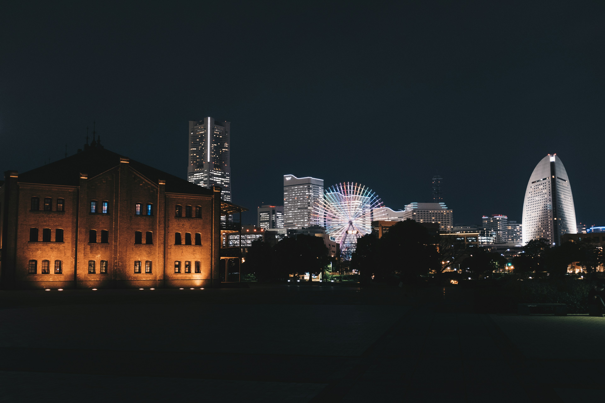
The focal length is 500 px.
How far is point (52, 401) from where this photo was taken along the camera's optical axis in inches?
287

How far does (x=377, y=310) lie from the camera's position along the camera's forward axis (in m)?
24.8

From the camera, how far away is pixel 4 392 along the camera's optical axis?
7.88 meters

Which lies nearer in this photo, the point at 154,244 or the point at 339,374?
the point at 339,374

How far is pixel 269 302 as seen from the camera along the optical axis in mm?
30641

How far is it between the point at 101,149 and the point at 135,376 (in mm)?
56406

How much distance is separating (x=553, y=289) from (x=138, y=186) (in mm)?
43238

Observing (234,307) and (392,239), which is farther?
(392,239)

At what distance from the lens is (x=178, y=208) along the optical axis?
189 ft

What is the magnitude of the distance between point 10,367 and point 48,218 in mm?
44986

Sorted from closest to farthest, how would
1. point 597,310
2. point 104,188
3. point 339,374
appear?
point 339,374 → point 597,310 → point 104,188

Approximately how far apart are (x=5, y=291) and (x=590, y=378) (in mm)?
48339

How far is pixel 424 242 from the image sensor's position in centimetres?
6400

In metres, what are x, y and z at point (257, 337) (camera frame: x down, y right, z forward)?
(3.90, -1.28, 14.39)

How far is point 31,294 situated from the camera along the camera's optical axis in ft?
131

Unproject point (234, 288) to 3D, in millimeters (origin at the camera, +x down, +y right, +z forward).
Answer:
(9615, -7548, 55219)

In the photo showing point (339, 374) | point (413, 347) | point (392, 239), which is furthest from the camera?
point (392, 239)

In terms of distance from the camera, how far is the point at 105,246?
5253 centimetres

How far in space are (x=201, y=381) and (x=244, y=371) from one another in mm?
1134

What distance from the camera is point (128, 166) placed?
54.7 meters

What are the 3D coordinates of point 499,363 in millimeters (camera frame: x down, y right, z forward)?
(3402, 4147, 10523)

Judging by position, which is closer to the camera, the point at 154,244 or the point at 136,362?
the point at 136,362

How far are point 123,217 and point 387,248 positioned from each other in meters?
32.5
